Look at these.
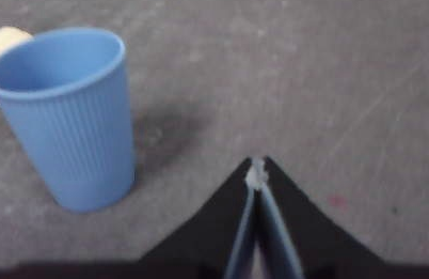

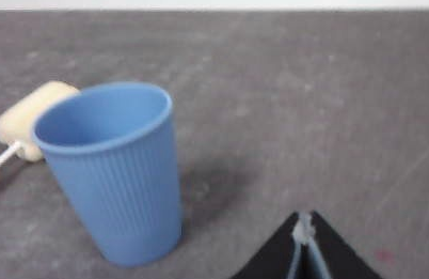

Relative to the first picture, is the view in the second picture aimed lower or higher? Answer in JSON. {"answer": "higher"}
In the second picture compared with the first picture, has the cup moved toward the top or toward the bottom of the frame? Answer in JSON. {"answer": "toward the bottom"}
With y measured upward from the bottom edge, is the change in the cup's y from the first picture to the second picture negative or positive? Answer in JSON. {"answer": "negative"}
